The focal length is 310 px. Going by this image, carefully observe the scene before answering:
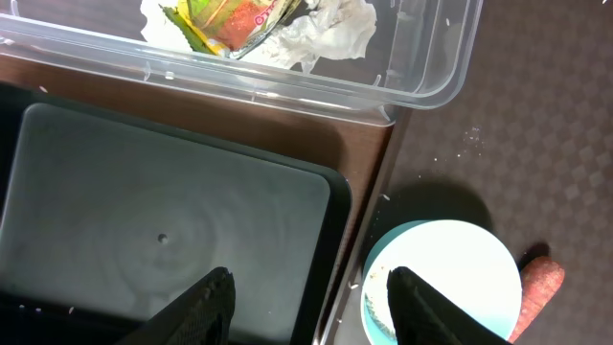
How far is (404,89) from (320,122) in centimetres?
7.3

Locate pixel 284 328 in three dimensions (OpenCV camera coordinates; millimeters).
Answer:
(-21, 134, 268)

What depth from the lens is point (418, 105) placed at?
0.158 m

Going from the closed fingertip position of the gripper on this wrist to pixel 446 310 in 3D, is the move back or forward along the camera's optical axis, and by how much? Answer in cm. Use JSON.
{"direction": "back", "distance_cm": 3.0}

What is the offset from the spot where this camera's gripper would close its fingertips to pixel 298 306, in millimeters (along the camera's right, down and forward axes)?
(-8, 81, 172)

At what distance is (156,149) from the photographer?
0.811ft

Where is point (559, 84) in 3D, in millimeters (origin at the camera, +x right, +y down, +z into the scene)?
(216, -76, 265)

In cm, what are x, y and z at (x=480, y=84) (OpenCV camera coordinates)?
(14.4, -7.4, 26.0)

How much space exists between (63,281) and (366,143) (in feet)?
0.896

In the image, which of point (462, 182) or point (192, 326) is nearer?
point (192, 326)

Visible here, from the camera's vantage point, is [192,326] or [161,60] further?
[161,60]

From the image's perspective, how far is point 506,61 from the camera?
26.0 cm

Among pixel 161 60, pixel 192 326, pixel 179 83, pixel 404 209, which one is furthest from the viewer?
pixel 404 209

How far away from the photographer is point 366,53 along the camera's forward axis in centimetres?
24.9

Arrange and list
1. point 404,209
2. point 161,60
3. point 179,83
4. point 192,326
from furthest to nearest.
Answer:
point 404,209 > point 179,83 > point 161,60 > point 192,326

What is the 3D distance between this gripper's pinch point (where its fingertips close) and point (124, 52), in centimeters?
13.6

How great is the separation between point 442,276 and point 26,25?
312 millimetres

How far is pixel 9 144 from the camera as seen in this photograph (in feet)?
0.769

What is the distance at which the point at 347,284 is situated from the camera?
26.8cm

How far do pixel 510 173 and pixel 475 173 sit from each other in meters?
0.033

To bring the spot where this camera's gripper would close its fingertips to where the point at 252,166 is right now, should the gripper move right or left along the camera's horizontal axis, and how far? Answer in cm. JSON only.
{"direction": "left", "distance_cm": 4.5}

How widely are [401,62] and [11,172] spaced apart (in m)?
0.320

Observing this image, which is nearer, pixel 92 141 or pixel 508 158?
pixel 92 141

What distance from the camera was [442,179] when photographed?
265 mm

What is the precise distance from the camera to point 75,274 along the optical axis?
0.252 m

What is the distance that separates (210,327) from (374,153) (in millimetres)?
206

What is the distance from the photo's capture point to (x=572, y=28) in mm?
262
